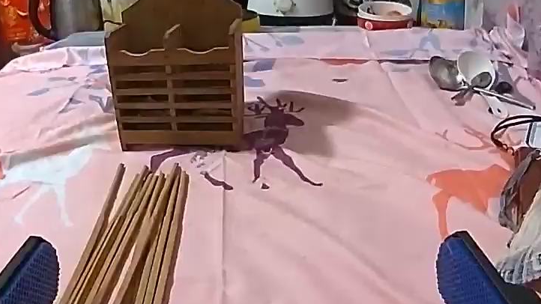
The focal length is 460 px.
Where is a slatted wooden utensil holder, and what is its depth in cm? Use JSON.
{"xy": [174, 59], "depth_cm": 48.2}
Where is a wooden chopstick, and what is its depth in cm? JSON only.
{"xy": [100, 225], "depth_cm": 38.2}
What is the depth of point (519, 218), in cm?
33.6
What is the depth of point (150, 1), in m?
0.521
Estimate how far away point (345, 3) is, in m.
1.133
